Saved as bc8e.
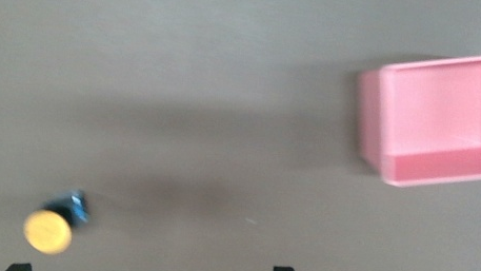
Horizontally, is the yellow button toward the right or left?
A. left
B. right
A. left
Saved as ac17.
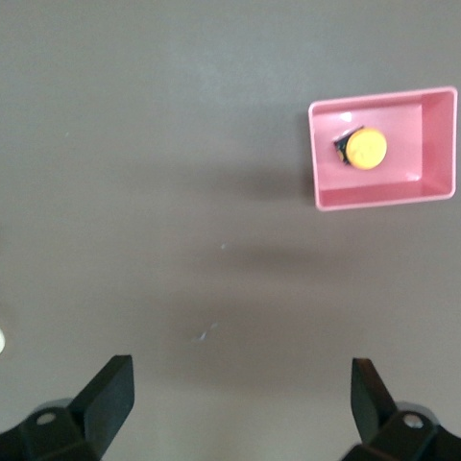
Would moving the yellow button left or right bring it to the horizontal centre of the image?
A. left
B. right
A. left
